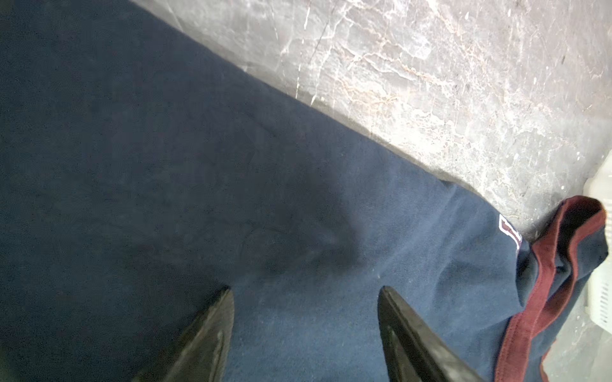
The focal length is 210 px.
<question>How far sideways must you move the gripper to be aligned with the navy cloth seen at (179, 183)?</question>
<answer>That's 4.7 cm to the left.</answer>
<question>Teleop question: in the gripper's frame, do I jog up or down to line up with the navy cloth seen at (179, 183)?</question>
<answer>The gripper should go up.</answer>
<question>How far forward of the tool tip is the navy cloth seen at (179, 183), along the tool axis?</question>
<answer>Around 1.3 cm to go.</answer>
